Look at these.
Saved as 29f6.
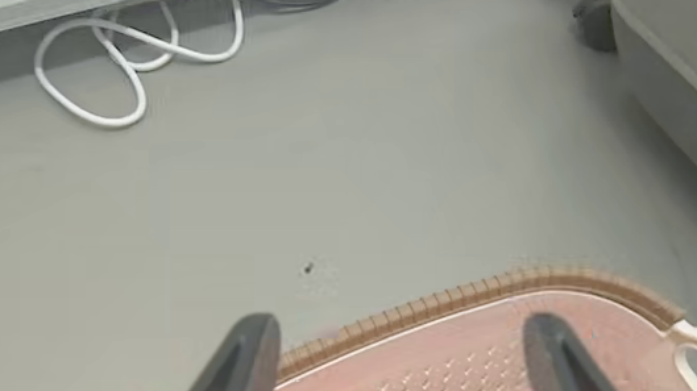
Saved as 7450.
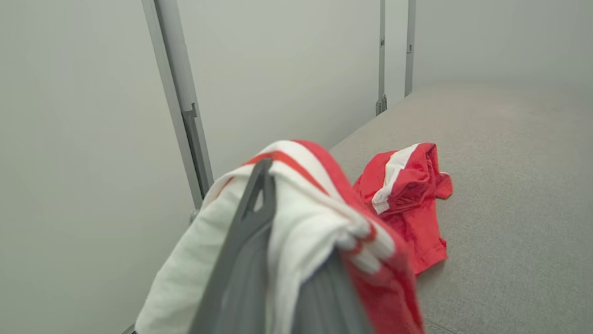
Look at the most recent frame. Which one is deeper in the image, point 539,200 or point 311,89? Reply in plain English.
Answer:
Of point 311,89 and point 539,200, the camera is farther from point 311,89.
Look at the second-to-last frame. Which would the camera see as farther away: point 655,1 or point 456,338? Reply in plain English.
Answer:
When point 655,1 and point 456,338 are compared by camera distance, the farther is point 655,1.
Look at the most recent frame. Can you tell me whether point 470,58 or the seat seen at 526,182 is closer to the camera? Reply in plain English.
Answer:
Of point 470,58 and the seat seen at 526,182, nearest the camera position is the seat seen at 526,182.
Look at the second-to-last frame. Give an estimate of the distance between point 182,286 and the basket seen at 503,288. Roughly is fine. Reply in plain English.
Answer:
Measured point to point, point 182,286 and the basket seen at 503,288 are 28 centimeters apart.
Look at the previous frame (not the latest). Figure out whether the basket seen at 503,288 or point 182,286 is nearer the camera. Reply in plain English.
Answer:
Of point 182,286 and the basket seen at 503,288, the camera is closer to the basket seen at 503,288.
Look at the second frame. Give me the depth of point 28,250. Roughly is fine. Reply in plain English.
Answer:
Measured from the camera, point 28,250 is 53 centimeters away.
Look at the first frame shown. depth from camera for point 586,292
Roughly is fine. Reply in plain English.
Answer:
The z-distance from the camera to point 586,292 is 30 centimeters.
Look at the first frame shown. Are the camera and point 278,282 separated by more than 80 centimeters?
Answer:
no
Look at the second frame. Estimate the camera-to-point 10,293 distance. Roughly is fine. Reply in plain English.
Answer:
The camera is separated from point 10,293 by 52 centimeters.
